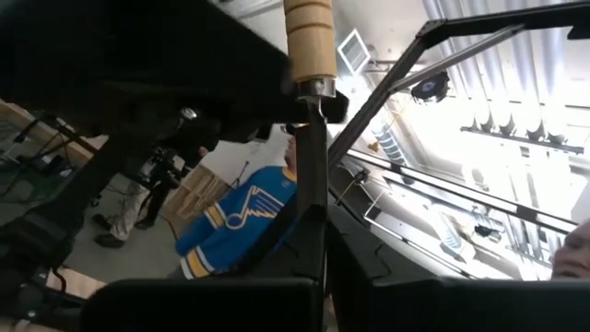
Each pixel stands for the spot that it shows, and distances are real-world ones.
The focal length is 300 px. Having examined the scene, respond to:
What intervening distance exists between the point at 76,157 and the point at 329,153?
1559mm

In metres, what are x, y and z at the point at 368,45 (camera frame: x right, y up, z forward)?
(0.686, 1.185, 2.866)

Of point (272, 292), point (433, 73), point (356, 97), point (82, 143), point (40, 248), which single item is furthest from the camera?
point (356, 97)

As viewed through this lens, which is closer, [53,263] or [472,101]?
[53,263]

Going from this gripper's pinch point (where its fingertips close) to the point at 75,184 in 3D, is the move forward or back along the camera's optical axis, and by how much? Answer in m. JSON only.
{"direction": "forward", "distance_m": 0.406}

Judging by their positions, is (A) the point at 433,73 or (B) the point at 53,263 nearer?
(B) the point at 53,263

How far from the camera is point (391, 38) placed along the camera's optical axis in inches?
101.45

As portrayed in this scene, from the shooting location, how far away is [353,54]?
111.07 inches

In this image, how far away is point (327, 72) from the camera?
0.333 ft

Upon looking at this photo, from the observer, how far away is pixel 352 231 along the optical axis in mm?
81

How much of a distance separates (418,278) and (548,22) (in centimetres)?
75.9

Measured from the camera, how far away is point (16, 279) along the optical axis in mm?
485

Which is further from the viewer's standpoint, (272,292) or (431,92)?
(431,92)

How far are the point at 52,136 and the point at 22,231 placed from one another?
54.62 inches

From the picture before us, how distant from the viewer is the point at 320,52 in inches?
3.99

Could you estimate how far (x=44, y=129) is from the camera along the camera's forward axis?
1515mm

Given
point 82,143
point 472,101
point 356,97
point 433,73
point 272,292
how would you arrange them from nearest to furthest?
1. point 272,292
2. point 433,73
3. point 82,143
4. point 472,101
5. point 356,97

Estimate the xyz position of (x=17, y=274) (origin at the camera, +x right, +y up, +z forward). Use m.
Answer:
(-0.457, -0.173, 0.485)

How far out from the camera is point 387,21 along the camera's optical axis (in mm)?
2456

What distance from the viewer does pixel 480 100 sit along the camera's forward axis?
94.44 inches

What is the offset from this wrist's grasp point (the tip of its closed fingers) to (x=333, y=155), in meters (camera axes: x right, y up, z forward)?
(0.083, 0.053, 0.659)

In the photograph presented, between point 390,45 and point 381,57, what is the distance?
0.216 meters

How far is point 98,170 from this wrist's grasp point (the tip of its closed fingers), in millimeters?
558

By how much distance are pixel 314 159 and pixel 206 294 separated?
0.081 meters

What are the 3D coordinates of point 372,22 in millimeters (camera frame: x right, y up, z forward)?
(660, 1271, 2584)

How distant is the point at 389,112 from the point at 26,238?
11.125 ft

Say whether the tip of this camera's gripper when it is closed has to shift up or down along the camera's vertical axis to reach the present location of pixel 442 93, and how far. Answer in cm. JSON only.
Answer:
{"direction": "up", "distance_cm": 64.2}
